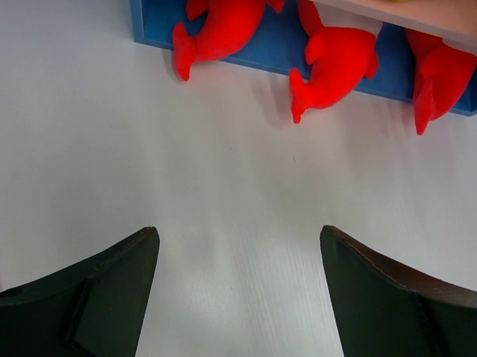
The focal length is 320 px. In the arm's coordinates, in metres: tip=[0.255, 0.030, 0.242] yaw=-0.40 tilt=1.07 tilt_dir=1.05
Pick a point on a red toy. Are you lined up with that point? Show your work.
Red toy: at (340, 52)
Where the gripper would land, going straight down: (198, 247)
Offset right in the picture ≈ 0.155 m
Offset up in the picture ≈ 0.225 m
Picture right, in the arm's axes = (cos(yaw), sin(yaw)) = (cos(-0.40), sin(-0.40)) = (0.921, -0.389)
Picture up, in the arm's axes = (-sin(yaw), cos(yaw)) = (0.389, 0.921)
Move = offset right × picture right + offset up × picture up = 0.155 × (0.921, -0.389) + 0.225 × (0.389, 0.921) = (0.230, 0.147) m
Target = tip + move = (0.255, 0.030) + (0.230, 0.147) = (0.485, 0.177) m
Length of the move = √(0.230² + 0.147²) = 0.273 m
Lined up (within 0.02 m)? 0.273 ≥ 0.02, so no
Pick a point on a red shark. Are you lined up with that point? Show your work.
Red shark: at (446, 68)
Where the gripper would land, going straight down: (198, 247)
Offset right in the picture ≈ 0.312 m
Offset up in the picture ≈ 0.231 m
Picture right, in the arm's axes = (cos(yaw), sin(yaw)) = (cos(-0.40), sin(-0.40)) = (0.921, -0.389)
Picture up, in the arm's axes = (-sin(yaw), cos(yaw)) = (0.389, 0.921)
Move = offset right × picture right + offset up × picture up = 0.312 × (0.921, -0.389) + 0.231 × (0.389, 0.921) = (0.377, 0.091) m
Target = tip + move = (0.255, 0.030) + (0.377, 0.091) = (0.632, 0.121) m
Length of the move = √(0.377² + 0.091²) = 0.388 m
Lined up (within 0.02 m)? 0.388 ≥ 0.02, so no
